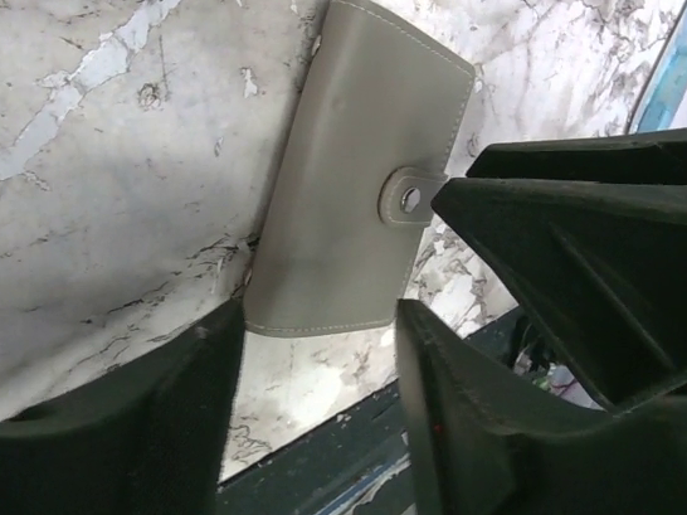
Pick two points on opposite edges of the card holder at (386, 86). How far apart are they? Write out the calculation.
Real size ≈ 10.7 cm
Edges: (315, 334), (407, 21)
Apparent size = √((407 − 315)² + (334 − 21)²) = 326 px
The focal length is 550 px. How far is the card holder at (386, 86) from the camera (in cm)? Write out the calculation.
Depth = focal length × real size ÷ apparent size = 550 × 10.7 ÷ 326 = 18.1 cm
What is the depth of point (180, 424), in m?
0.090
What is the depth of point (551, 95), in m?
0.302
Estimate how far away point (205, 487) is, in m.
0.107
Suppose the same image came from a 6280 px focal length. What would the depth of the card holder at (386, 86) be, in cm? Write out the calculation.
Depth = focal length × real size ÷ apparent size = 6280 × 10.7 ÷ 326 = 206.1 cm
